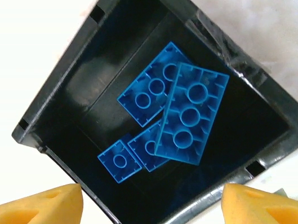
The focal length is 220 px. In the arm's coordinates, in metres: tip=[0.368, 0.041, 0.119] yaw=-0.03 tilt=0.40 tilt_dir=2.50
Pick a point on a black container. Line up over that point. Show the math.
Black container: pixel (72, 85)
Where the gripper would land: (181, 143)
Offset right in the picture ≈ -0.069 m
Offset up in the picture ≈ 0.038 m
Picture right, in the arm's axes = (cos(yaw), sin(yaw)) = (cos(-0.03), sin(-0.03)) = (1.000, -0.030)
Picture up, in the arm's axes = (-sin(yaw), cos(yaw)) = (0.030, 1.000)
Move = offset right × picture right + offset up × picture up = -0.069 × (1.000, -0.030) + 0.038 × (0.030, 1.000) = (-0.068, 0.040) m
Target = tip + move = (0.368, 0.041) + (-0.068, 0.040) = (0.300, 0.081) m
Length of the move = √((-0.068)² + 0.040²) = 0.079 m
Lined up before moving (within 0.02 m)? 0.079 ≥ 0.02, so no
